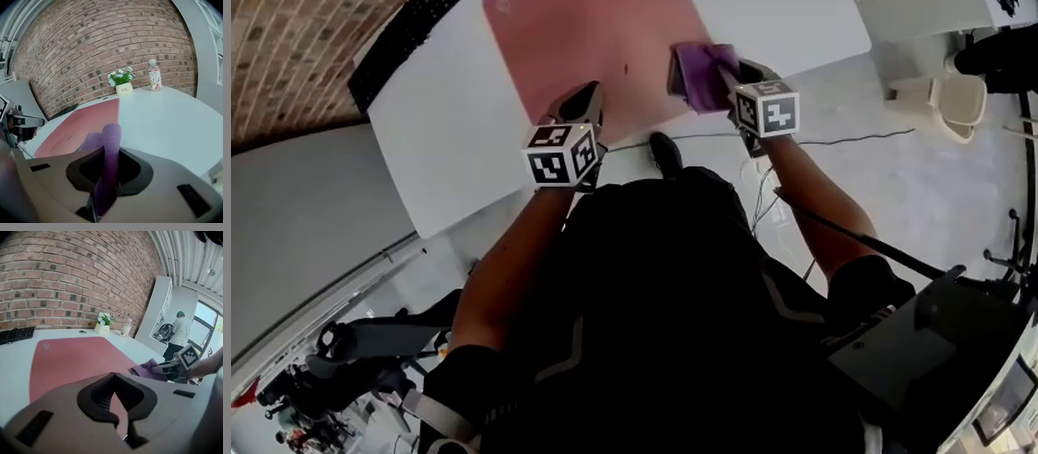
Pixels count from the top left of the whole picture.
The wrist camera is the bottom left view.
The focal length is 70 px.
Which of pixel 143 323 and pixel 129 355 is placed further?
pixel 143 323

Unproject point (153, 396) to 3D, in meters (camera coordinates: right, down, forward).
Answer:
(0.037, 0.049, 0.043)

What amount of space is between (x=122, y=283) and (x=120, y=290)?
8.2 cm

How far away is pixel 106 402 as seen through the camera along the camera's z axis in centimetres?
7.9

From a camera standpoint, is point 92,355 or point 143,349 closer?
point 92,355

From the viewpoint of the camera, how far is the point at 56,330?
374 millimetres

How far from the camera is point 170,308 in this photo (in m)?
1.463

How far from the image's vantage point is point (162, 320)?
1574mm

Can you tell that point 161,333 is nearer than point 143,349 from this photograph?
No

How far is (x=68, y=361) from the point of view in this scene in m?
0.209

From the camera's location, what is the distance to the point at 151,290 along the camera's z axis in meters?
0.929

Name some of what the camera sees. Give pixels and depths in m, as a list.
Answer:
- cloth [148,368]: 0.255 m

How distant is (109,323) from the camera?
0.539 meters

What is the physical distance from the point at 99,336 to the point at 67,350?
0.260m

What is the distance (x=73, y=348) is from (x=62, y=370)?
0.400ft

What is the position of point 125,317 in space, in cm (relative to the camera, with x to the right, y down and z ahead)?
(18.7, -34.6, 85.8)

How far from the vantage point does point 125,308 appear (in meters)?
0.775

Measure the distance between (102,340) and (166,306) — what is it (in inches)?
63.44
